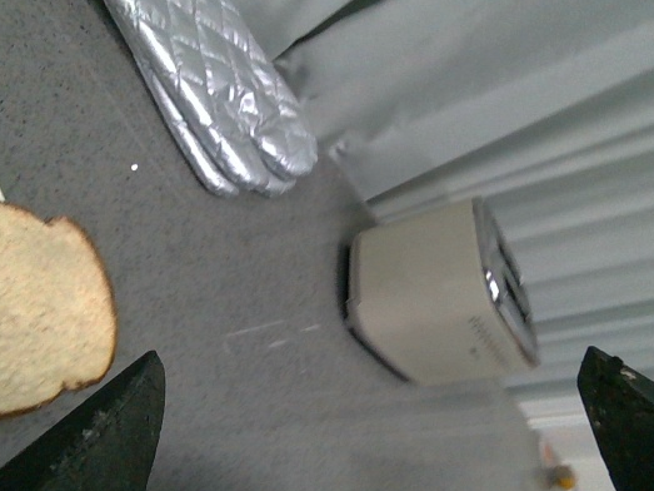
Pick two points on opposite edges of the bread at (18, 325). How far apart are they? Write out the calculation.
True size ≈ 10.0 cm
Opposite edges: (18, 207), (18, 412)
Size in the image = 412 − 207 = 205 px
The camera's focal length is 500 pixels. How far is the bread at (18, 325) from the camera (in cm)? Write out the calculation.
Distance = focal length × true size / size in the image = 500 × 10.0 / 205 = 24.4 cm
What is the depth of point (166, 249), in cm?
37.6
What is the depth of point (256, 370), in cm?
43.3
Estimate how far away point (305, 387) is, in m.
0.493
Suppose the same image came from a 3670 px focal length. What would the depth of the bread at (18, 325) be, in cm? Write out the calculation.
Distance = focal length × true size / size in the image = 3670 × 10.0 / 205 = 179.0 cm
